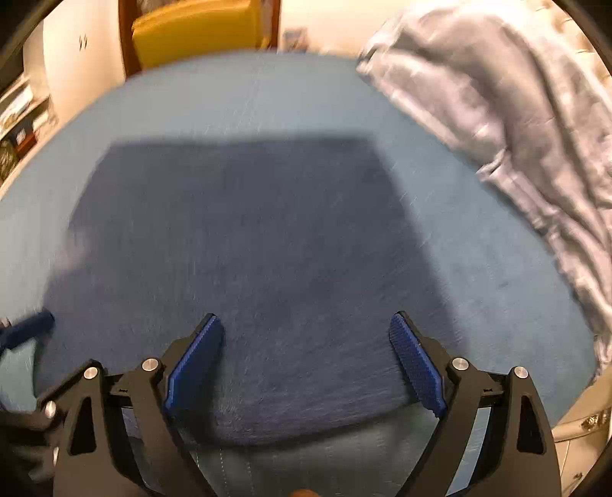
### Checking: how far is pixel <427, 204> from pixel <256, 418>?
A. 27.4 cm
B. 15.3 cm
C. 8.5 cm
A. 27.4 cm

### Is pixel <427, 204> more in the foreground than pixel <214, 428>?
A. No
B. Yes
A. No

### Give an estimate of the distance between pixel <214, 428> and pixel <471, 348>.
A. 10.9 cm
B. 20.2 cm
B. 20.2 cm

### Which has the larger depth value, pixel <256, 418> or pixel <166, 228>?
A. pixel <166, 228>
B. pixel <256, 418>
A. pixel <166, 228>

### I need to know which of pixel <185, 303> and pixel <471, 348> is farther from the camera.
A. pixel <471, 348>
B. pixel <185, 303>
A. pixel <471, 348>

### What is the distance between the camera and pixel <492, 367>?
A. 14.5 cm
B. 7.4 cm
A. 14.5 cm

